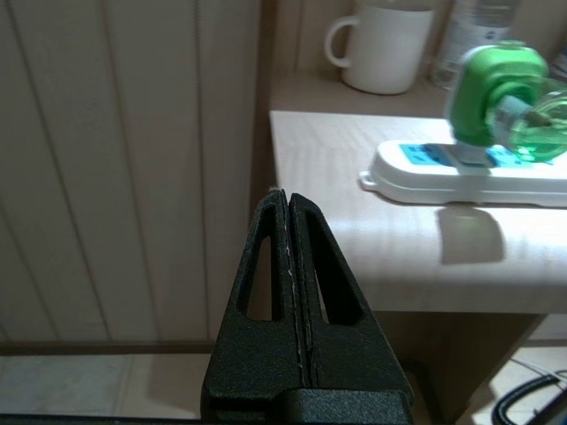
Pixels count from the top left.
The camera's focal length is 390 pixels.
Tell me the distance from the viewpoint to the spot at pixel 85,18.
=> From the lens, the spot at pixel 85,18 is about 49.1 centimeters away.
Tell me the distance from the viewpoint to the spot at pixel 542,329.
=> From the lens, the spot at pixel 542,329 is about 101.5 centimeters away.
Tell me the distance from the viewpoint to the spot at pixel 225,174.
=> From the lens, the spot at pixel 225,174 is about 65.7 centimeters away.
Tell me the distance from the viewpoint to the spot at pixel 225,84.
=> From the lens, the spot at pixel 225,84 is about 56.4 centimeters away.
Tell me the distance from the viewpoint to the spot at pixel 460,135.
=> From the lens, the spot at pixel 460,135 is about 28.5 centimeters away.
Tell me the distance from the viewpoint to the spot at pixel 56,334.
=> From the lens, the spot at pixel 56,334 is about 86.7 centimeters away.
